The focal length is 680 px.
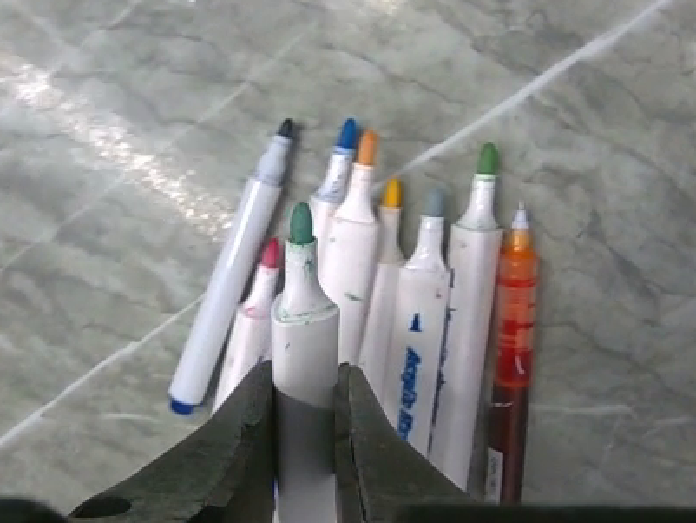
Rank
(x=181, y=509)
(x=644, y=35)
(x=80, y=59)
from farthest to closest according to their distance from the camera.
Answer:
(x=80, y=59) > (x=644, y=35) > (x=181, y=509)

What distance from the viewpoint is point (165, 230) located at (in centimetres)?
19.0

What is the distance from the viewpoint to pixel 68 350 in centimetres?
20.2

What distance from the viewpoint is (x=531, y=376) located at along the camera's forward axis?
0.592 ft

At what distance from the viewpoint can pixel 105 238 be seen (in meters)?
0.19

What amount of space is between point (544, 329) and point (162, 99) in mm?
118

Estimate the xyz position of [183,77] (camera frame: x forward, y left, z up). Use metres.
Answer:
(0.181, 0.044, 0.048)

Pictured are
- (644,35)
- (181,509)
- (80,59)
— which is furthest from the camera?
(80,59)

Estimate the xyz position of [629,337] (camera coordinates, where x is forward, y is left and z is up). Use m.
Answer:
(0.175, -0.072, -0.020)

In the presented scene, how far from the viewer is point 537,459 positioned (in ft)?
0.61

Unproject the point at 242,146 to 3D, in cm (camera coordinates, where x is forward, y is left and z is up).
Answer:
(18.2, 2.8, 3.0)

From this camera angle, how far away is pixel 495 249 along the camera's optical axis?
0.17 m

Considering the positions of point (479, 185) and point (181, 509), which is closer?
point (181, 509)

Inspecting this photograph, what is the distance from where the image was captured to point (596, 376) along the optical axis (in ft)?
0.58

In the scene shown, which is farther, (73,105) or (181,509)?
(73,105)

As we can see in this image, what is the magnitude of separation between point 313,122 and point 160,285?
6.4 centimetres

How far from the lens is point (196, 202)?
0.19 meters

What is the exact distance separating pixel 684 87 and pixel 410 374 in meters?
0.09

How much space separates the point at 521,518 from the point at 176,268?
0.17 metres

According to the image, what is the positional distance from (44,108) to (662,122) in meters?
0.16

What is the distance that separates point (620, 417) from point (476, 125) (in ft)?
0.28

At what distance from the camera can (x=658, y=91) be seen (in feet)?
0.54

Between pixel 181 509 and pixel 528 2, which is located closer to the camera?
pixel 181 509
